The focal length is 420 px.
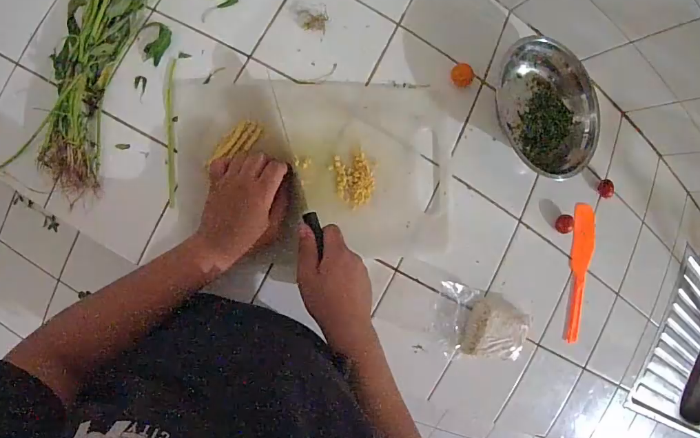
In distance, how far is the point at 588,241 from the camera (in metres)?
0.67

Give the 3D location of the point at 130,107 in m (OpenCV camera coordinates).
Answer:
(-0.280, -0.145, 0.480)

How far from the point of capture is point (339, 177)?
0.55 meters

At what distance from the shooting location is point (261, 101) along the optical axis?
1.699 ft

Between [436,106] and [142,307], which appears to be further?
[436,106]

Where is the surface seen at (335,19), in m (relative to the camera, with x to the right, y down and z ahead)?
(-0.014, -0.275, 0.539)

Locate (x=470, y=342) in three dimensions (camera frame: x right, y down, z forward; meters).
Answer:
(0.180, 0.180, 0.589)

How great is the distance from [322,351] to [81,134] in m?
0.41

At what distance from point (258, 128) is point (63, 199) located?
0.910ft

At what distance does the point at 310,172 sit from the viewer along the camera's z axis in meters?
0.54

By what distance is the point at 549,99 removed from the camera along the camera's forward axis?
61.9 centimetres

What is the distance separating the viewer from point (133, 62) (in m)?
0.47

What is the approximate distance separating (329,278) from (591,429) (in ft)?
2.38

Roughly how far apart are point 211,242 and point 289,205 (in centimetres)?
10.2

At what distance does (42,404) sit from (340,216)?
41.0 centimetres

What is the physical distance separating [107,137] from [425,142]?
1.412 ft

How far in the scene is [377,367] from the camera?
1.437ft

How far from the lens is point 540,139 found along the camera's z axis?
0.63 meters

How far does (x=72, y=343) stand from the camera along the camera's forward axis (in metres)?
0.30
